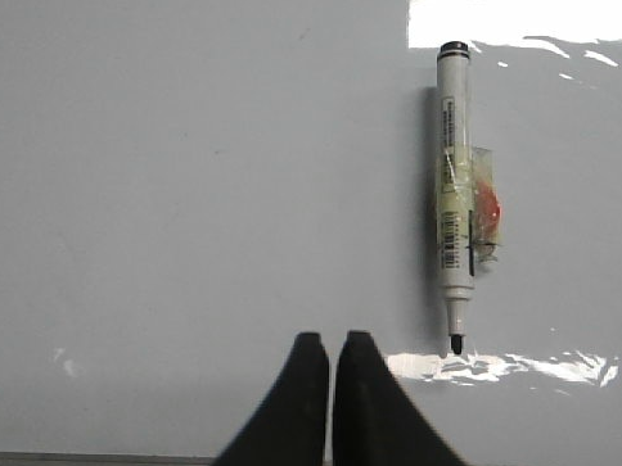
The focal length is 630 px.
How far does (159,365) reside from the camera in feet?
0.911

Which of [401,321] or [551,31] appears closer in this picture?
[401,321]

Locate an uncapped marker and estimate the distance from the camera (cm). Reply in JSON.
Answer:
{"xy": [458, 197], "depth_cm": 26.8}

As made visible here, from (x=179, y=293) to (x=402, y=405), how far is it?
0.208 m

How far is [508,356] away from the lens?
271mm

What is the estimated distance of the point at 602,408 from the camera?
0.263m

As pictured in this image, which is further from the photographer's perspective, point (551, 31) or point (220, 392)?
point (551, 31)

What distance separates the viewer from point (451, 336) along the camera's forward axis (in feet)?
0.877

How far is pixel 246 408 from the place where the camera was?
272 mm

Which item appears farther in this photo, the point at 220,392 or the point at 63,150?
the point at 63,150

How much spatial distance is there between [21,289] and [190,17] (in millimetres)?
152

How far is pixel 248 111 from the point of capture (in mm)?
304

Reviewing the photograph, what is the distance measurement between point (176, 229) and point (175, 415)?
0.080 metres

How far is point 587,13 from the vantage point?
12.08 inches

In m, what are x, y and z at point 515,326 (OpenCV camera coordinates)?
(0.088, 0.040, 0.274)

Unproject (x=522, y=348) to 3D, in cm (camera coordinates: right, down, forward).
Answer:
(9.0, 4.9, 27.1)

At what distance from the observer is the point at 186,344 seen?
0.279 meters

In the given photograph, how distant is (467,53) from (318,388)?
0.231 metres
